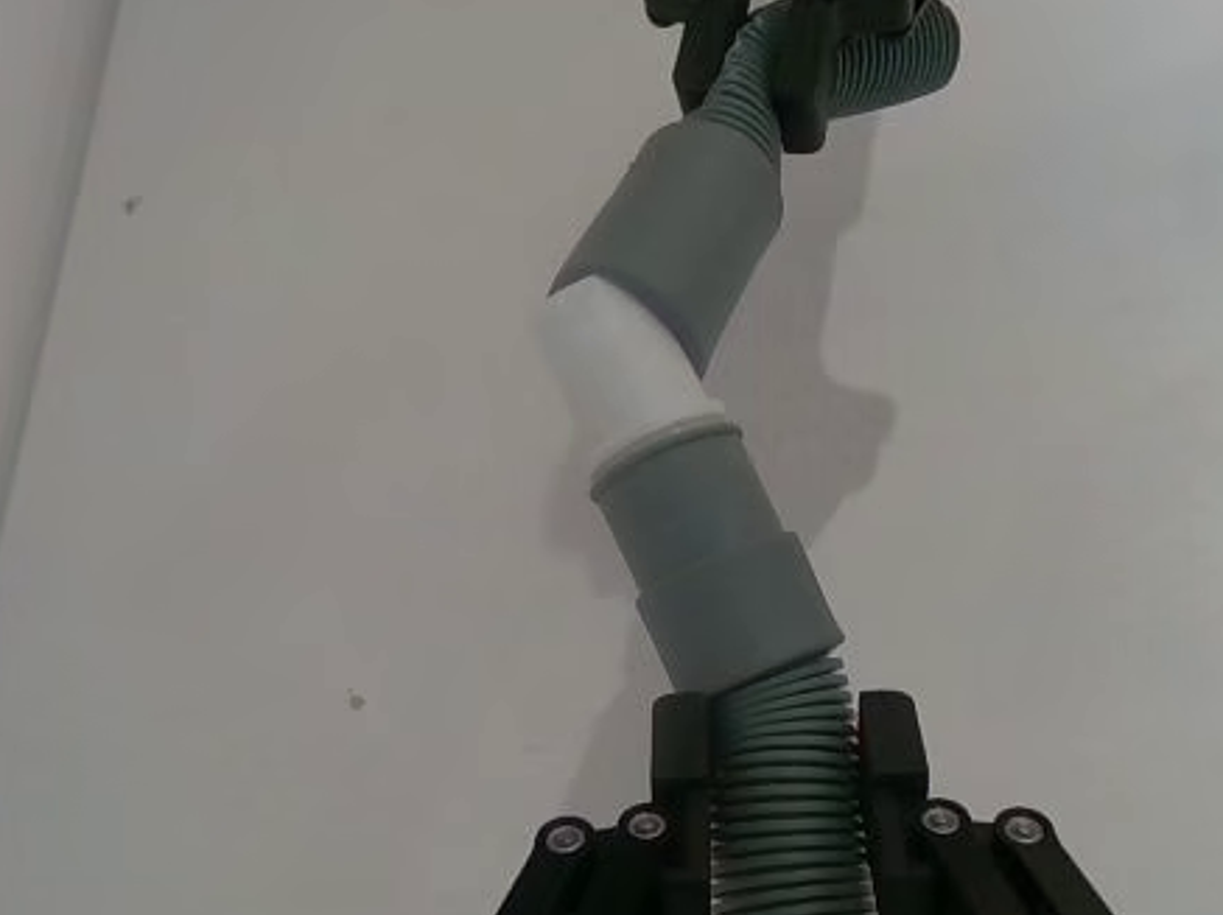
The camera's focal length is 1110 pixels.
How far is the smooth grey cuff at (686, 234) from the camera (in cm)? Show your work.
Actual span ≈ 2.6 cm
Edge pixels: (615, 194), (751, 270)
Apparent span = √((751 - 615)² + (270 - 194)²) = 156 px
Distance from the camera = focal length · actual span / apparent span = 1110 · 2.6 / 156 = 18.5 cm
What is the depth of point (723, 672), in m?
0.169
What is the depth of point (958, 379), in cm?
33.1
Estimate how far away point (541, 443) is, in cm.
36.4
